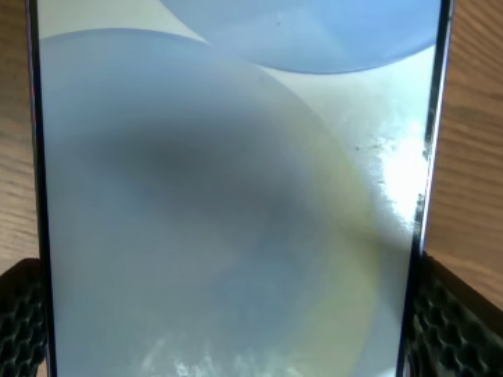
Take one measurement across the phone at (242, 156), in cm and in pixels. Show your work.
Actual span: about 7.5 cm
Endpoints: (35, 156), (432, 156)
Apparent span = 432 - 35 = 397 px
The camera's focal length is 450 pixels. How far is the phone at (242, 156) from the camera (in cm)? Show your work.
Distance from the camera = focal length * actual span / apparent span = 450 * 7.5 / 397 = 8.5 cm
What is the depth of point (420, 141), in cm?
8.4
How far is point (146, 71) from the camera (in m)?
0.08
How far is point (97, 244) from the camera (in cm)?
8.9
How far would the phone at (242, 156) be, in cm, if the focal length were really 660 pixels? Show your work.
Distance from the camera = focal length * actual span / apparent span = 660 * 7.5 / 397 = 12.5 cm
